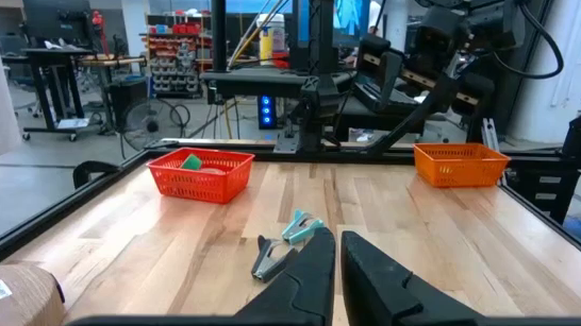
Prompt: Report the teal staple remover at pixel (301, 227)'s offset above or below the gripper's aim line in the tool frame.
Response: 16.3 centimetres down

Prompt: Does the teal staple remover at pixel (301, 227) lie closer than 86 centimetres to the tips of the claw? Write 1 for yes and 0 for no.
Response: 1

